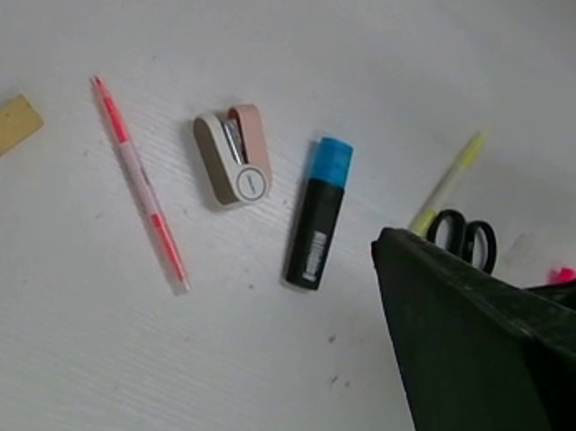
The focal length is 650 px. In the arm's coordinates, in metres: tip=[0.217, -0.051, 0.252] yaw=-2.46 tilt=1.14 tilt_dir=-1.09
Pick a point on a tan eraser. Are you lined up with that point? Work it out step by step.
Tan eraser: at (14, 120)
Going straight down, the gripper lands at: (32, 282)
Offset right in the image ≈ -0.017 m
Offset up in the image ≈ 0.091 m
Image right, in the arm's axes = (cos(yaw), sin(yaw)) = (cos(-2.46), sin(-2.46)) = (-0.777, -0.630)
Image up, in the arm's axes = (-sin(yaw), cos(yaw)) = (0.630, -0.777)
Move = offset right * image right + offset up * image up = -0.017 * (-0.777, -0.630) + 0.091 * (0.630, -0.777) = (0.071, -0.060) m
Goal = tip + move = (0.217, -0.051) + (0.071, -0.060) = (0.288, -0.111) m
Length of the move = sqrt(0.071^2 + (-0.060)^2) = 0.093 m
Lined up (within 0.02 m)? 0.093 >= 0.02, so no
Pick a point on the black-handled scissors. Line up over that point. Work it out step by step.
Black-handled scissors: at (470, 240)
Going straight down, the gripper lands at: (32, 282)
Offset right in the image ≈ 0.325 m
Offset up in the image ≈ 0.032 m
Image right, in the arm's axes = (cos(yaw), sin(yaw)) = (cos(-2.46), sin(-2.46)) = (-0.777, -0.630)
Image up, in the arm's axes = (-sin(yaw), cos(yaw)) = (0.630, -0.777)
Move = offset right * image right + offset up * image up = 0.325 * (-0.777, -0.630) + 0.032 * (0.630, -0.777) = (-0.232, -0.230) m
Goal = tip + move = (0.217, -0.051) + (-0.232, -0.230) = (-0.015, -0.281) m
Length of the move = sqrt((-0.232)^2 + (-0.230)^2) = 0.327 m
Lined up to begin with (within 0.02 m)? 0.327 >= 0.02, so no
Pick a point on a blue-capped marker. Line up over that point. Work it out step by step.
Blue-capped marker: at (322, 202)
Going straight down, the gripper lands at: (32, 282)
Offset right in the image ≈ 0.187 m
Offset up in the image ≈ 0.054 m
Image right, in the arm's axes = (cos(yaw), sin(yaw)) = (cos(-2.46), sin(-2.46)) = (-0.777, -0.630)
Image up, in the arm's axes = (-sin(yaw), cos(yaw)) = (0.630, -0.777)
Move = offset right * image right + offset up * image up = 0.187 * (-0.777, -0.630) + 0.054 * (0.630, -0.777) = (-0.111, -0.160) m
Goal = tip + move = (0.217, -0.051) + (-0.111, -0.160) = (0.106, -0.211) m
Length of the move = sqrt((-0.111)^2 + (-0.160)^2) = 0.195 m
Lined up to begin with (within 0.02 m)? 0.195 >= 0.02, so no
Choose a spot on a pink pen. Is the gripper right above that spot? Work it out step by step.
Pink pen: at (137, 173)
Going straight down, the gripper lands at: (32, 282)
Offset right in the image ≈ 0.061 m
Offset up in the image ≈ 0.067 m
Image right, in the arm's axes = (cos(yaw), sin(yaw)) = (cos(-2.46), sin(-2.46)) = (-0.777, -0.630)
Image up, in the arm's axes = (-sin(yaw), cos(yaw)) = (0.630, -0.777)
Move = offset right * image right + offset up * image up = 0.061 * (-0.777, -0.630) + 0.067 * (0.630, -0.777) = (-0.005, -0.090) m
Goal = tip + move = (0.217, -0.051) + (-0.005, -0.090) = (0.212, -0.141) m
Length of the move = sqrt((-0.005)^2 + (-0.090)^2) = 0.090 m
Lined up (within 0.02 m)? 0.090 >= 0.02, so no
